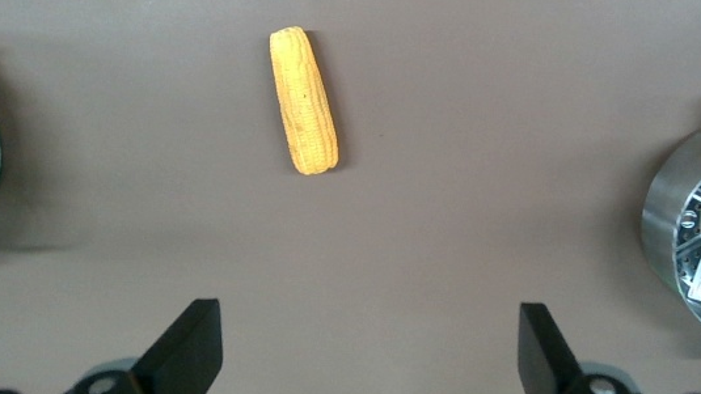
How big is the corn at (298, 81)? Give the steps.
Physical size ≈ 15.4 cm
Opposite edges: (286, 28), (319, 172)
Size in the image = sqrt((319 - 286)^2 + (172 - 28)^2) = 148 px
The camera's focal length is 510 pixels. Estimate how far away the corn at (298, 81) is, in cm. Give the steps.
Depth = focal length * physical size / size in the image = 510 * 15.4 / 148 = 53.1 cm
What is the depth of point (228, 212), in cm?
58.7
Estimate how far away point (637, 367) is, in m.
0.613
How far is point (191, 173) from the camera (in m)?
0.580
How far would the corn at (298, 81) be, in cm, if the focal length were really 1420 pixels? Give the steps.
Depth = focal length * physical size / size in the image = 1420 * 15.4 / 148 = 147.8 cm
